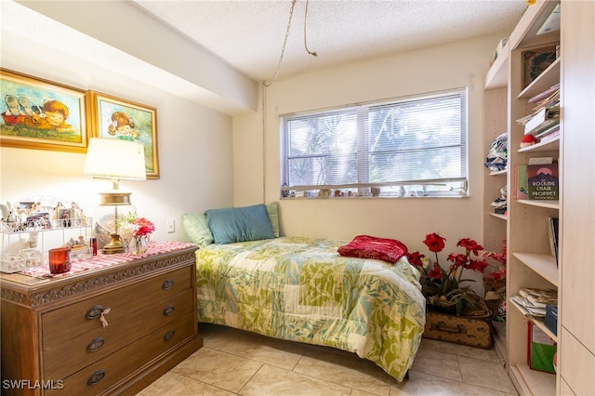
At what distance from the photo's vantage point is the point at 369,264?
5.45 ft

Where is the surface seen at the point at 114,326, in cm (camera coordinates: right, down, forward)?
(-98, 69, 137)

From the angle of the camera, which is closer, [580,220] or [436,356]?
[580,220]

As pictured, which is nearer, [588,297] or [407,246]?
[588,297]

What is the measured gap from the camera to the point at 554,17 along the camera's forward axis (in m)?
1.18

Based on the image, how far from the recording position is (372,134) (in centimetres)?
262

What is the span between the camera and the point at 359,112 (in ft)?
8.73

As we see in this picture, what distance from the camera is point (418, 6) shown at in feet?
5.91

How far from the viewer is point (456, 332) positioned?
1.91 meters

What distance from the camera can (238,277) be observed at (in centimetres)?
192

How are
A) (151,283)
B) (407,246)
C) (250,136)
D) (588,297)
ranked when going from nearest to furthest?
(588,297)
(151,283)
(407,246)
(250,136)

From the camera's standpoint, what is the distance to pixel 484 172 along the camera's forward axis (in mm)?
2146

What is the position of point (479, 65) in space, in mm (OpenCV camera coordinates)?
(1557, -1135, 2186)

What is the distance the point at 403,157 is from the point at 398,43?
1015mm

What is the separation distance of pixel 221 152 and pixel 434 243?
2.38 m

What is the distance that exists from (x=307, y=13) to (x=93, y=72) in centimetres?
158

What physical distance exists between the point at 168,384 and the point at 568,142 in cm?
230

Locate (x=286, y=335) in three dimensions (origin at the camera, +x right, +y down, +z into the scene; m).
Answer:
(-0.07, 0.94, 1.75)

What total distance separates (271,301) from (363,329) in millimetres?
654

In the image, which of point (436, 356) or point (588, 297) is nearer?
point (588, 297)

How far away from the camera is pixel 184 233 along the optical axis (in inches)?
98.3

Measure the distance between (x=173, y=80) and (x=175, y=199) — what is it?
104cm

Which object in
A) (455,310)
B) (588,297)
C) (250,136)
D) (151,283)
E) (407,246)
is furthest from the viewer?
(250,136)
